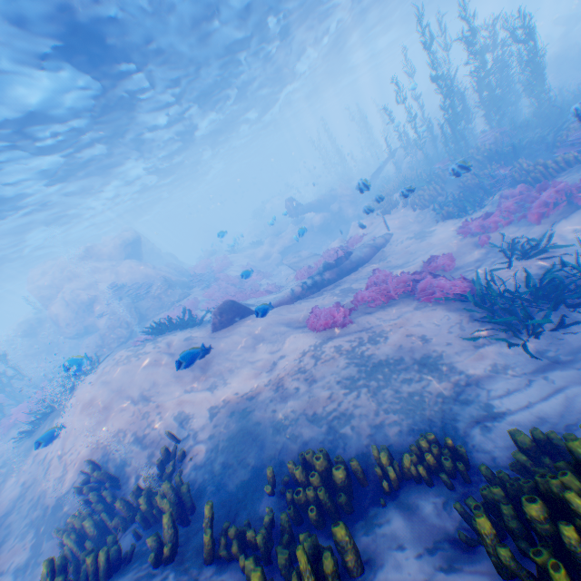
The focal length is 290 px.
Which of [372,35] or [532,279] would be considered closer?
[532,279]

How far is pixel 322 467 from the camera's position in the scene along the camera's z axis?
183 inches

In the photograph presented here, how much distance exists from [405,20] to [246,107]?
21803 mm

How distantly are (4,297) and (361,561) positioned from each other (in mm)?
68416

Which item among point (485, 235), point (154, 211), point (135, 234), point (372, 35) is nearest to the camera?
point (485, 235)

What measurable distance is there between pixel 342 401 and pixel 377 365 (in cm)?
135

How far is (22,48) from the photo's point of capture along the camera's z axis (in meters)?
9.17

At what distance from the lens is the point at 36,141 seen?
46.2 feet

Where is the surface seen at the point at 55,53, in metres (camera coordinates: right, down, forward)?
(-8.12, -8.22, 10.05)

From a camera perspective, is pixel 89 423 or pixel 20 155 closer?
pixel 89 423

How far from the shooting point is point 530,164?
12.1 m

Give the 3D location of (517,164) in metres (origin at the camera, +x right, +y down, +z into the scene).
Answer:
(9.75, -5.39, 12.46)

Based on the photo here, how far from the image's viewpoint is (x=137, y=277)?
75.8ft

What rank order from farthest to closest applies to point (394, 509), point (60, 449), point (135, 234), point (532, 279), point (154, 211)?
point (154, 211), point (135, 234), point (60, 449), point (532, 279), point (394, 509)

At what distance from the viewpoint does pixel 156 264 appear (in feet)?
116

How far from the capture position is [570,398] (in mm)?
4797

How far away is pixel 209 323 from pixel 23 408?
1323 centimetres

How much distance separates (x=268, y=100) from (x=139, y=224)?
44.6 m

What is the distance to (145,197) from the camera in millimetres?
40688

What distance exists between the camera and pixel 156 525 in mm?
5449

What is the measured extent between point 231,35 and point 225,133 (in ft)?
63.4

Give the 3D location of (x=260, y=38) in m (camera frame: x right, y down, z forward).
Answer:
(-1.83, -15.12, 17.44)

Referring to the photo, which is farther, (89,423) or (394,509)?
(89,423)
